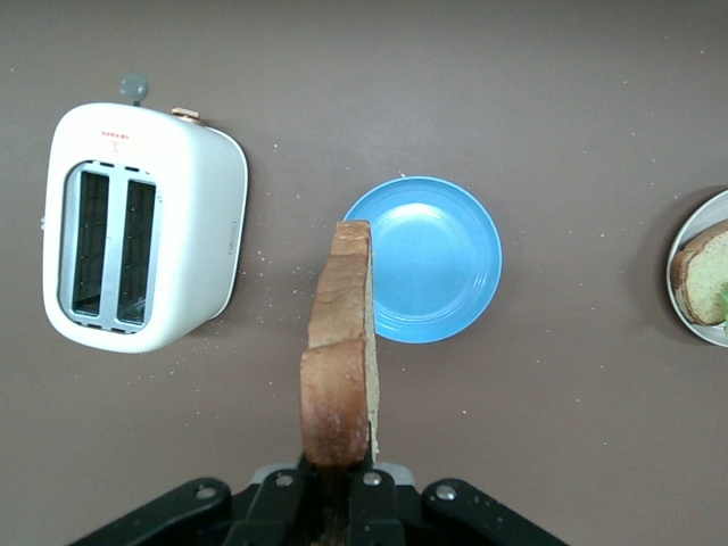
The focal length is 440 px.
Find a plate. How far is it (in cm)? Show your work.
Location: (436, 243)
Opposite edges: (407, 177), (451, 334)
Apparent size = √((451 − 407)² + (334 − 177)²) = 163 px
True size ≈ 19.4 cm
Depth = focal length × true size ÷ apparent size = 440 × 19.4 ÷ 163 = 52.4 cm
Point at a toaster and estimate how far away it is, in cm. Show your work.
Location: (148, 188)
Opposite edges: (128, 351), (155, 110)
Apparent size = √((155 − 128)² + (351 − 110)²) = 243 px
True size ≈ 21.5 cm
Depth = focal length × true size ÷ apparent size = 440 × 21.5 ÷ 243 = 38.9 cm
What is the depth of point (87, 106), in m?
0.370
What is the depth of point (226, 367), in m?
0.574
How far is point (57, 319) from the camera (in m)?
0.398
